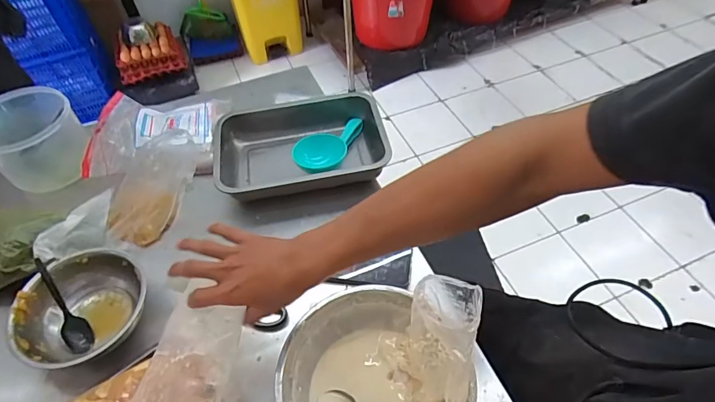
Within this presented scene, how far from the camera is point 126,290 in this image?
0.68 metres

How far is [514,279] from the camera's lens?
5.424ft

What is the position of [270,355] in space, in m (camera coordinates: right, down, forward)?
(-0.123, 0.218, 0.617)

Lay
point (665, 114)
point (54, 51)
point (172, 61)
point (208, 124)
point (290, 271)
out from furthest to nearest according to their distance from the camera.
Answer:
point (172, 61), point (54, 51), point (208, 124), point (290, 271), point (665, 114)

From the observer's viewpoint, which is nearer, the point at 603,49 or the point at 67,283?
the point at 67,283

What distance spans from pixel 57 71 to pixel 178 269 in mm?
2004

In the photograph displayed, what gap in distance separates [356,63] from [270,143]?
56.00 inches

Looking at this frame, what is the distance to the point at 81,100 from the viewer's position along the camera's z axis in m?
2.10

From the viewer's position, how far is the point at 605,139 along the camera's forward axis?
0.29 meters

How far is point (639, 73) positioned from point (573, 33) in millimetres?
390

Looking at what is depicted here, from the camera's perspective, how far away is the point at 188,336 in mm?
508

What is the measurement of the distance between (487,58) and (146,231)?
2026 mm

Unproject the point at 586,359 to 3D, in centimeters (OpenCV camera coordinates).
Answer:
(26.0, 17.9, 49.6)

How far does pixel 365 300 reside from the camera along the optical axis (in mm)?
591

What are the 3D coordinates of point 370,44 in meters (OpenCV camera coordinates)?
(0.068, -0.827, 2.313)

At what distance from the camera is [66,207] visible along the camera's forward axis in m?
0.85

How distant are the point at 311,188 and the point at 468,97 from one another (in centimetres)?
161.1

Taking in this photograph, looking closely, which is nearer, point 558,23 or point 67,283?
point 67,283

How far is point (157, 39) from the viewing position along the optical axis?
7.068ft

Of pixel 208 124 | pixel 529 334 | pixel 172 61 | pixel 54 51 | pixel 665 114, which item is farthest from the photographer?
pixel 172 61

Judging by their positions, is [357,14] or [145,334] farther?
[357,14]

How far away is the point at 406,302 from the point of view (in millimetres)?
591

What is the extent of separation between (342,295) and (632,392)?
0.33 meters
